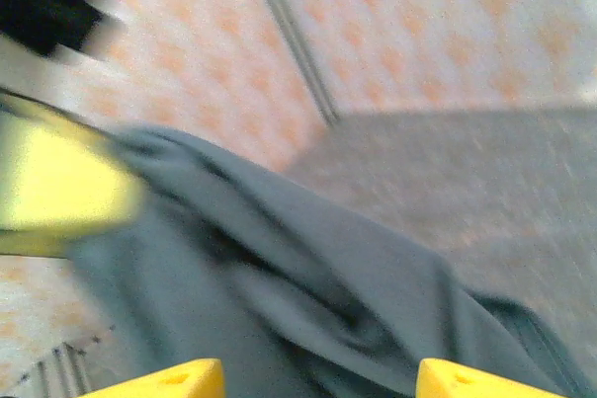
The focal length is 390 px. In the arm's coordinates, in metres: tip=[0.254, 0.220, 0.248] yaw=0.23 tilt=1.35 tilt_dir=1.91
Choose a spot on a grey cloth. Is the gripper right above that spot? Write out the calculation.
Grey cloth: at (319, 306)
Spot straight below the gripper: below the image
Offset right in the image ≈ -0.011 m
Offset up in the image ≈ 0.040 m
Image right, in the arm's axes = (cos(yaw), sin(yaw)) = (cos(0.23), sin(0.23)) = (0.974, 0.228)
Image up, in the arm's axes = (-sin(yaw), cos(yaw)) = (-0.228, 0.974)
Move = offset right · image right + offset up · image up = -0.011 · (0.974, 0.228) + 0.040 · (-0.228, 0.974) = (-0.020, 0.036) m
New position = tip + move = (0.254, 0.220) + (-0.020, 0.036) = (0.234, 0.256) m
Length of the move = √((-0.020)² + 0.036²) = 0.041 m
Lined up (within 0.02 m)? 0.041 ≥ 0.02, so no
